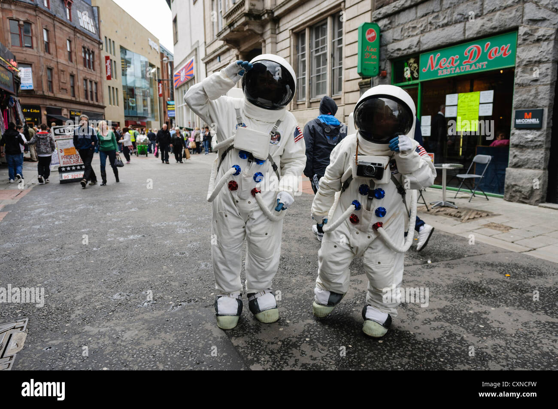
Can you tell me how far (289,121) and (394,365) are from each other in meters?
1.80

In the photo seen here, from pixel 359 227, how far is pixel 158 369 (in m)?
1.57

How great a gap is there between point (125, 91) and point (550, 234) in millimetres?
62243

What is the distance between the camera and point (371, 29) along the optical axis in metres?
10.1

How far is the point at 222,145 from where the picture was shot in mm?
2705

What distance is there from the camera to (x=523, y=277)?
3.78 meters

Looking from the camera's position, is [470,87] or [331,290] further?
[470,87]

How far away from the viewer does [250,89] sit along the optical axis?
2.57 meters

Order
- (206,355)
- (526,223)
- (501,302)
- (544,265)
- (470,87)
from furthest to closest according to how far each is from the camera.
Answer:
(470,87), (526,223), (544,265), (501,302), (206,355)

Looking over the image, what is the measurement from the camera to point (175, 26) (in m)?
37.0

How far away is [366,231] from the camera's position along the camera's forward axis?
8.58 ft

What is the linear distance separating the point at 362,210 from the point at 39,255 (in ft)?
12.9

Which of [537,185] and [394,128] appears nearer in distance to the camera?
[394,128]

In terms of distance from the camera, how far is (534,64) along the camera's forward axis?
6812 mm

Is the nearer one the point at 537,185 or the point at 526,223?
the point at 526,223

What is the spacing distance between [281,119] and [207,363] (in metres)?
1.72

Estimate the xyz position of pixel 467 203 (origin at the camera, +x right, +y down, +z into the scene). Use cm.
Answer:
(370, -3, 741)

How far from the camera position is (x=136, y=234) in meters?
5.40

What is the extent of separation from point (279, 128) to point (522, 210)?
597 cm

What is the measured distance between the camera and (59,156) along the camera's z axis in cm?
1056

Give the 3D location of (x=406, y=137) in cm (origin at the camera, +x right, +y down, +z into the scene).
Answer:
(77, -41, 229)

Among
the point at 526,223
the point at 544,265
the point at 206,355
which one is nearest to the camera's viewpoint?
the point at 206,355

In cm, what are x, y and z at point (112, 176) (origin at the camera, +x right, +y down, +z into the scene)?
(-549, -94, 1248)
